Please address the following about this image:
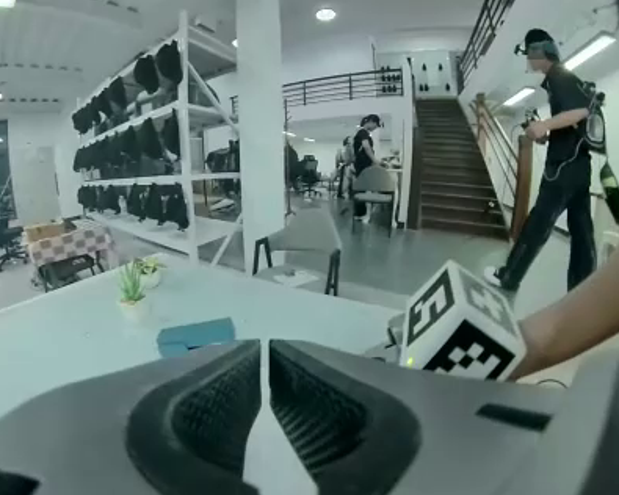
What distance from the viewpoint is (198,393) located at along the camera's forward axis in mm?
65

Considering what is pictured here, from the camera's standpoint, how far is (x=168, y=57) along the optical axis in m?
0.879

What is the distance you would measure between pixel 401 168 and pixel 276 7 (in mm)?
2351

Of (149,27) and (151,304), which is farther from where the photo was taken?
(149,27)

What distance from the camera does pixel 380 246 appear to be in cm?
260.1

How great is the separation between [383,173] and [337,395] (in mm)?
2730

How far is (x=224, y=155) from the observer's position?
1.551 m

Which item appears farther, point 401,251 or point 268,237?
point 401,251

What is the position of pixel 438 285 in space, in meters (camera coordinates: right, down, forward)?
(0.102, 0.031, 0.184)

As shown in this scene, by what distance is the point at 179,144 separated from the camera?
1.109 metres

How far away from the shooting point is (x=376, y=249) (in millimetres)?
2514

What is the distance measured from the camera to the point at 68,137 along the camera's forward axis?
2772 millimetres

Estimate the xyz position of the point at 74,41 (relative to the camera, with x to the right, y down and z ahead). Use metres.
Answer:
(-2.743, -2.506, 1.323)

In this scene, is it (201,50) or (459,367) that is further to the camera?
(201,50)

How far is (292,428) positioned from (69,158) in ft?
18.275

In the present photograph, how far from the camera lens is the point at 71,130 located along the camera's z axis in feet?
9.128

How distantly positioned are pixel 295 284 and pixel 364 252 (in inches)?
51.51

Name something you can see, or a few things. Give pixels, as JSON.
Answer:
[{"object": "stairs", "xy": [456, 173]}]
